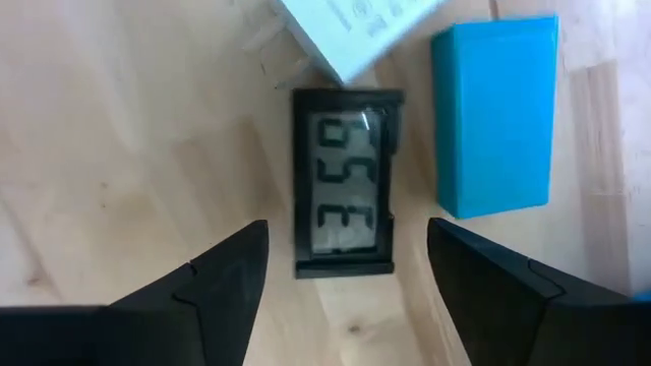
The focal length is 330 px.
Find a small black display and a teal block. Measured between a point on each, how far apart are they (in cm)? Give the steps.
Small black display: at (344, 183), depth ≈ 11.1 cm
Teal block: at (493, 115), depth ≈ 10.6 cm
Gap across the image ≈ 5.3 cm
Depth gap = 11.1 - 10.6 = 0.5 cm
Total distance = √(gap across the image² + depth gap²) = √(5.3² + 0.5²) = 5.3 cm
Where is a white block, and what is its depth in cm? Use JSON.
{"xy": [352, 29], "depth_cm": 8.9}
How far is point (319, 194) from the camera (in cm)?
11.0
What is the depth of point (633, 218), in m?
0.140
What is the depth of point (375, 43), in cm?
9.1
